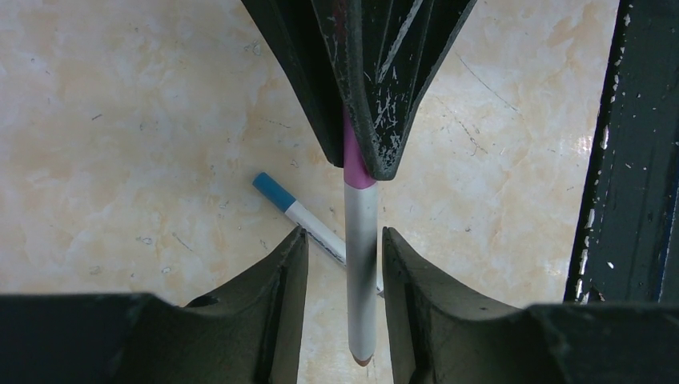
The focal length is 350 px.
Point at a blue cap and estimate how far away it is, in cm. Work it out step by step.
Pixel: (265, 183)
Edges: (256, 176), (289, 205)
Size in the image = √((289 - 256)² + (205 - 176)²) = 44 px
Real size ≈ 3.0 cm
Depth = focal length × real size / size in the image = 350 × 3.0 / 44 = 23.9 cm
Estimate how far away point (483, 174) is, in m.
0.258
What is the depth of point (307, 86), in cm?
10.8
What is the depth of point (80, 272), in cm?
23.3
